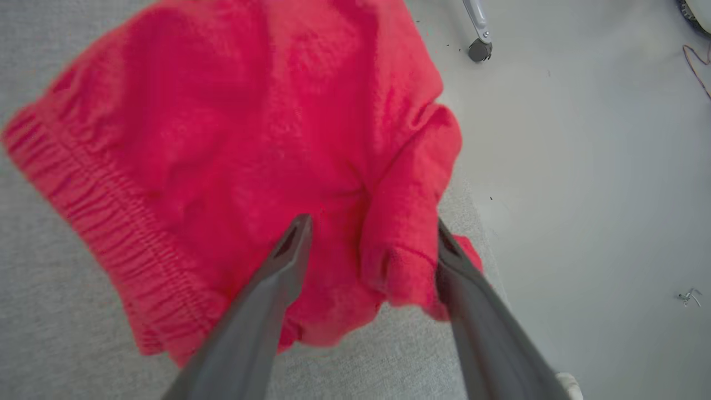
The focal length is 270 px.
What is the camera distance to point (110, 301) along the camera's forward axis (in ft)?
0.375

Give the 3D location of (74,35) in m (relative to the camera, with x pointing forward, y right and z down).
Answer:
(0.132, -0.144, -0.084)

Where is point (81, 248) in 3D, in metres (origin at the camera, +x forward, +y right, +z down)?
(0.111, -0.116, 0.021)

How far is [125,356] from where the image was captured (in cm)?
11.3

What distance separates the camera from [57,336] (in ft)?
0.344

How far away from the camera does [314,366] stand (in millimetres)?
141

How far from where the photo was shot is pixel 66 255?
11.2 cm

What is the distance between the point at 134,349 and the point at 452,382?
0.172 metres

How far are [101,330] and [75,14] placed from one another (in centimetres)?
16.1

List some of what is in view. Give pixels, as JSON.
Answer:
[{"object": "caster wheel", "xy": [479, 51]}, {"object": "garment", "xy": [250, 139]}]

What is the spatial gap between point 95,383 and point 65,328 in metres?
0.026

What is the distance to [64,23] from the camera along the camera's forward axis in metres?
0.131

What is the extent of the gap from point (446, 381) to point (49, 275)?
210 millimetres

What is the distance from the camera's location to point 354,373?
0.486ft

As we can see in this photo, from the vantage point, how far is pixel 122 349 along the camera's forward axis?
113 millimetres
